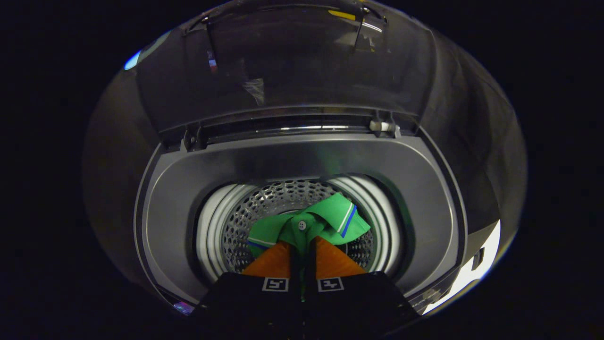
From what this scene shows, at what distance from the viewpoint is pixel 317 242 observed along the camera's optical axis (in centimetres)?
12.3

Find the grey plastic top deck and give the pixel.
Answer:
[415, 198]

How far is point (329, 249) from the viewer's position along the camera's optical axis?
0.111 m

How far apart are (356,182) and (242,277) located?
0.652 feet

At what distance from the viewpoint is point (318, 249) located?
0.368 ft

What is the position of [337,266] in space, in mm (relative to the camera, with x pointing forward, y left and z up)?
(85, -22, -69)

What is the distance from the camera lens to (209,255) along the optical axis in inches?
6.40

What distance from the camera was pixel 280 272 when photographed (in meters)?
0.080

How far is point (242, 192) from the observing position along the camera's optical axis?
0.201 meters

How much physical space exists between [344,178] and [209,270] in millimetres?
258

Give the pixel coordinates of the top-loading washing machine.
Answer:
(189,189)

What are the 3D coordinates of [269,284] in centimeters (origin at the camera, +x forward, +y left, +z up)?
(6.2, 1.9, -6.7)

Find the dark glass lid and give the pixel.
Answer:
(292, 71)

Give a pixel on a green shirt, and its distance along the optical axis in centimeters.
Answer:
[311, 224], 14.3 centimeters

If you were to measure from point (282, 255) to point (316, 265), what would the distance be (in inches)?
1.20

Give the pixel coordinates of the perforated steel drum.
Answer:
[264,201]

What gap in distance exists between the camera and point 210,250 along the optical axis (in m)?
0.166

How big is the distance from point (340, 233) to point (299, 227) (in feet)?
0.140

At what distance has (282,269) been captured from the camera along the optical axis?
8.4 cm
